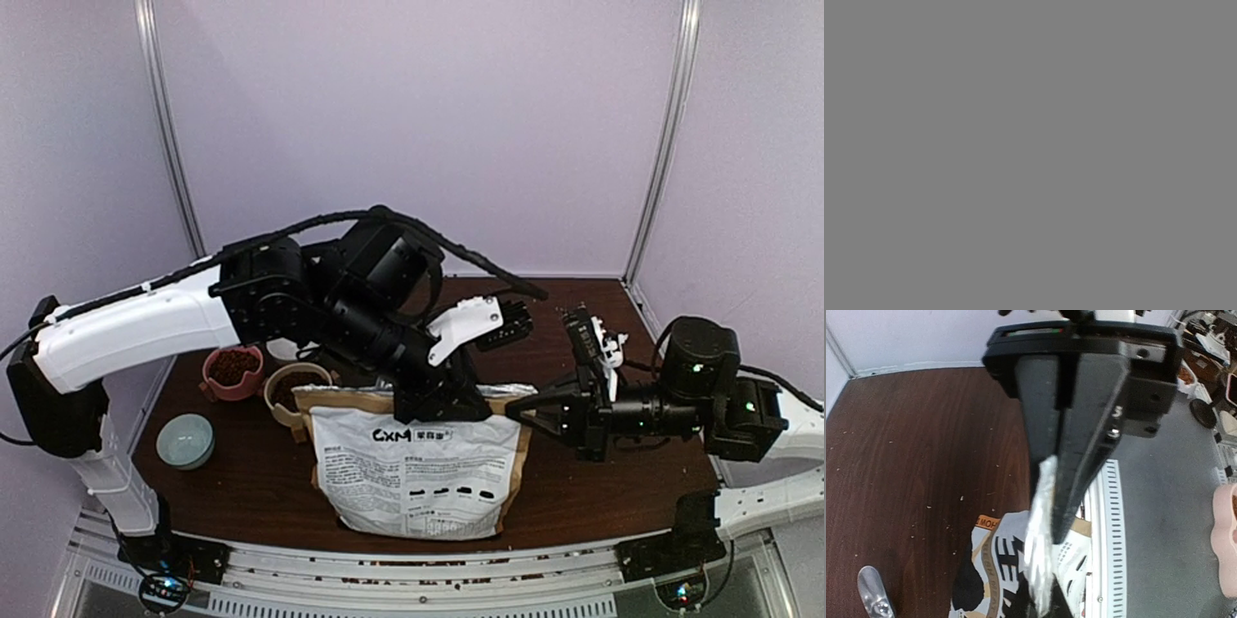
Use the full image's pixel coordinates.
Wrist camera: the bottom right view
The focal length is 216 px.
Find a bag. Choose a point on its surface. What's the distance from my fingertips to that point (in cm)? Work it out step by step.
Where the fingertips would meet: at (1039, 582), depth ~ 9.3 cm
Bag: at (1041, 503), depth ~ 8.4 cm
Forward = object depth - fingertip depth = 8.4 - 9.3 = -0.9 cm
Right of the fingertips ~ 0.1 cm
Down from the fingertips ~ -4.0 cm
Total distance = sqrt(forward**2 + right**2 + down**2) = sqrt((-0.9)**2 + 0.1**2 + (-4.0)**2) = 4.1 cm
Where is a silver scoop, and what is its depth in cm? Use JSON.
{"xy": [874, 599], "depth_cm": 25.9}
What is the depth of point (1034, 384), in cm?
8.8
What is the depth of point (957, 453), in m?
0.423
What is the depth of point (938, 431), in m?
0.441
